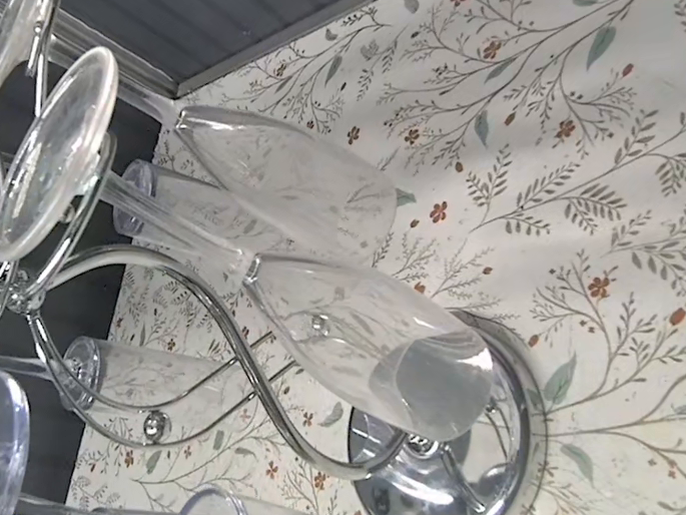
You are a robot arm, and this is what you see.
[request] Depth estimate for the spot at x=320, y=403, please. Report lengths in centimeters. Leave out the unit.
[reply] 56.8
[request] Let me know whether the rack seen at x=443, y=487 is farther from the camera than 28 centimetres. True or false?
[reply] true
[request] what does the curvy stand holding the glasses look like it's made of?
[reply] it looks like shiny chrome-plated metal.
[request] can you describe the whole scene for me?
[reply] several clear stemmed glasses are hanging upside down on a curvy silver rack, with a few other clear glasses standing behind it. the view is tilted sideways, and the surface under the rack is a pale floral print with leafy branches and small reddish flowers. there's a dark grey panelled surface along the top and left.
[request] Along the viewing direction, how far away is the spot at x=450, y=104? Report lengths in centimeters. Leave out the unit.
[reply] 57.9
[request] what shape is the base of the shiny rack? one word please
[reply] round
